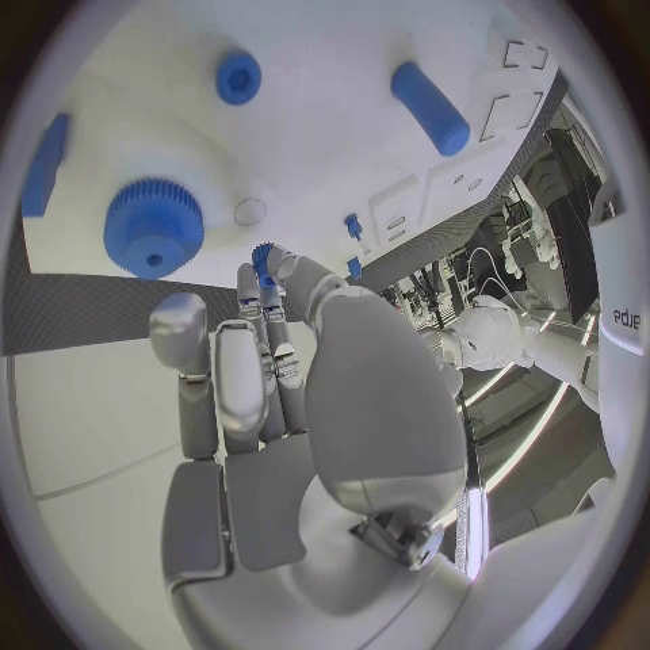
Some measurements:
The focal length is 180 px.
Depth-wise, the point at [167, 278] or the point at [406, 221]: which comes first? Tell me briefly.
The point at [167, 278], I think.
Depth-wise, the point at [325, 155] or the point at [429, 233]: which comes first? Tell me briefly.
The point at [325, 155], I think.
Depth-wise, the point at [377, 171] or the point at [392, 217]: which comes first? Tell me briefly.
The point at [377, 171], I think.
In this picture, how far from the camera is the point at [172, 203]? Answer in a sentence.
Its depth is about 6.5cm.
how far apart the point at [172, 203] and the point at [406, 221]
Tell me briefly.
Around 24.3cm.
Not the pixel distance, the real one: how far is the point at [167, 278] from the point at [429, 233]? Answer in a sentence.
It's about 40.8cm.
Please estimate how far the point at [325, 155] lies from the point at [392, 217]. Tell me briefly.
About 12.3cm apart.
